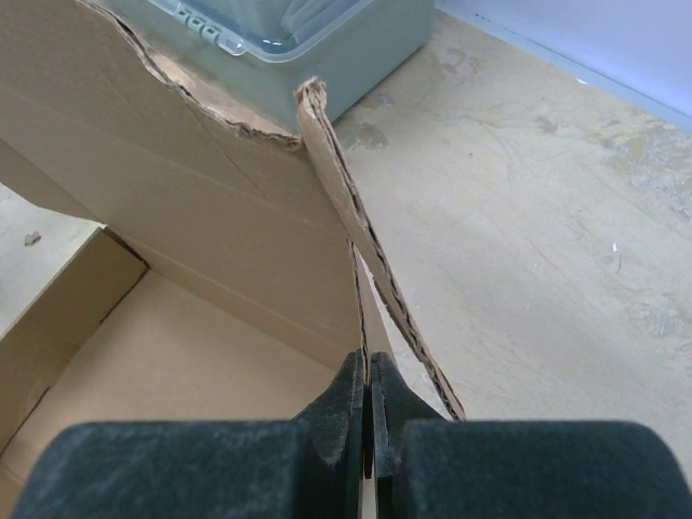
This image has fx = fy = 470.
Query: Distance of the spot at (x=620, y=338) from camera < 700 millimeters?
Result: Yes
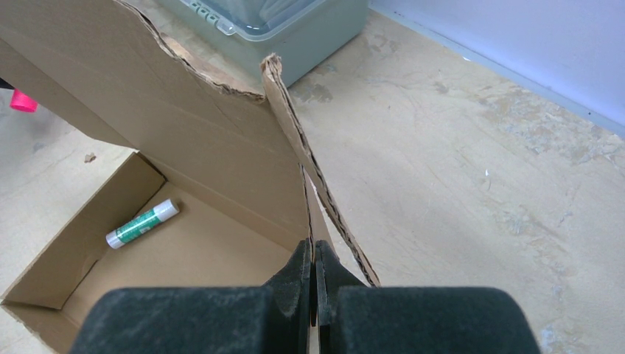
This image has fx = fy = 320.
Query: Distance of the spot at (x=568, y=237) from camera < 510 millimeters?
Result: Yes
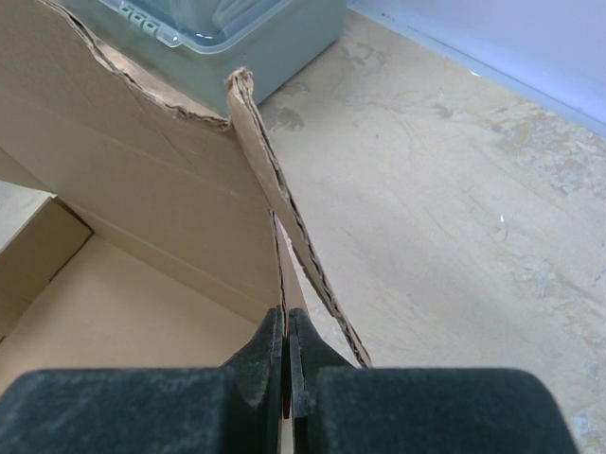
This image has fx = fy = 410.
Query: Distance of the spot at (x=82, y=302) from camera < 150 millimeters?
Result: No
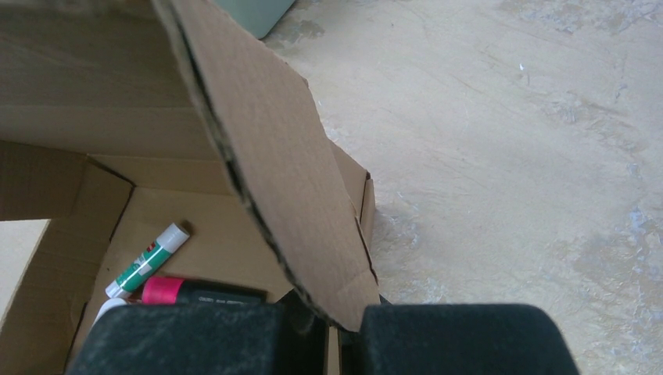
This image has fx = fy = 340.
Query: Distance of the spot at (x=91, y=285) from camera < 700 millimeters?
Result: Yes
